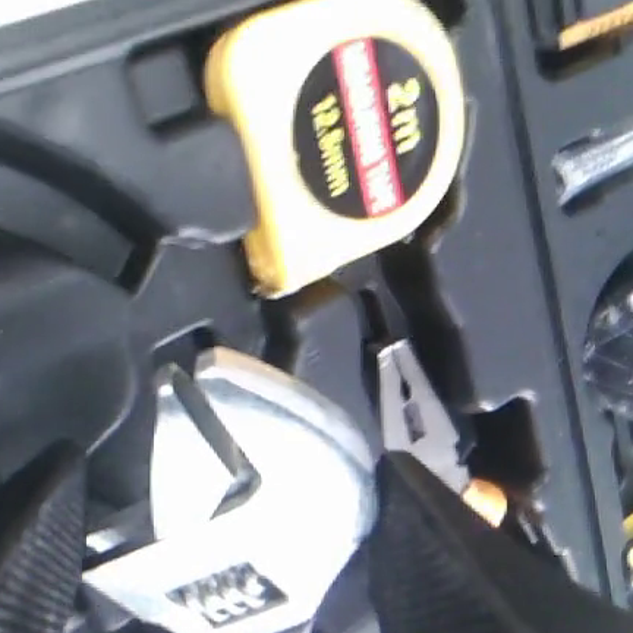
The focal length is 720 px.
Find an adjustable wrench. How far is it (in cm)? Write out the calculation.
Pixel: (264, 504)
Endpoints: (151, 496), (342, 567)
Apparent span = √((342 - 151)² + (567 - 496)²) = 204 px
Actual span ≈ 3.6 cm
Depth = focal length × actual span / apparent span = 720 × 3.6 / 204 = 12.7 cm
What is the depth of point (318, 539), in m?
0.123
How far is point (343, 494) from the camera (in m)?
0.120
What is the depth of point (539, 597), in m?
0.075
